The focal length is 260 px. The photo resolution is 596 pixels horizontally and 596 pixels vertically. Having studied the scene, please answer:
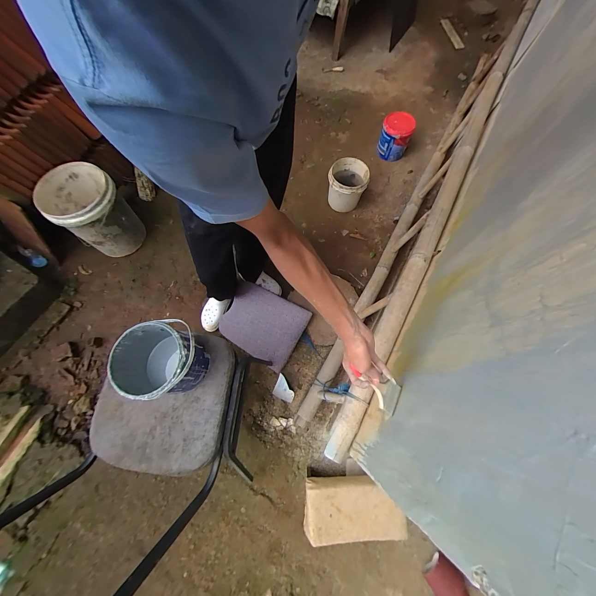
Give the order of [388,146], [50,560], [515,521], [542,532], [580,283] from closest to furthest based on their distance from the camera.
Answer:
[542,532]
[515,521]
[580,283]
[50,560]
[388,146]

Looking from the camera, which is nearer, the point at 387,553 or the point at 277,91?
the point at 277,91

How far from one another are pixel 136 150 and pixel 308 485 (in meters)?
1.037

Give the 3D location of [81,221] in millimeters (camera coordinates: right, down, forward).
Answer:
(-896, -318, 1063)

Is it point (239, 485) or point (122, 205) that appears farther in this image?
point (122, 205)

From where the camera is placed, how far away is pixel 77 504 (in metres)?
0.996

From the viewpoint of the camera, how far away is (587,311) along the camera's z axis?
26.7 cm

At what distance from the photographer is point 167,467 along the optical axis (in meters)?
0.710

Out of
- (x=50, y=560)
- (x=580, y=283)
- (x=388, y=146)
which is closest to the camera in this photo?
(x=580, y=283)

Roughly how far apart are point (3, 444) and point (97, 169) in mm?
1254

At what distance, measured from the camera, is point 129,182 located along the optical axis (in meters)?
1.537

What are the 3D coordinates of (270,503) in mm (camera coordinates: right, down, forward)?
(-111, 817, 1019)

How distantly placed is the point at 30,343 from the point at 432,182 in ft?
7.142

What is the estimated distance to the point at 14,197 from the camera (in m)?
1.124

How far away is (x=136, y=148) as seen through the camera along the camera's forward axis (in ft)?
0.693

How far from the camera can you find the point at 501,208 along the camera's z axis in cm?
59.2

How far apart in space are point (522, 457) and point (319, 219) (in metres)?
1.392

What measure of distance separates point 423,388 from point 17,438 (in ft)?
5.074

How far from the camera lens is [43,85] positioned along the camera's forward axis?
3.514ft

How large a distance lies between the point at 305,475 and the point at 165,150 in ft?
3.879

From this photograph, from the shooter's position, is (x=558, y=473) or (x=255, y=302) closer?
(x=558, y=473)

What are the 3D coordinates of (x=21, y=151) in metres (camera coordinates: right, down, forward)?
(-1.150, -0.612, 1.070)

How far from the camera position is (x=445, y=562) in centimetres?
88.8
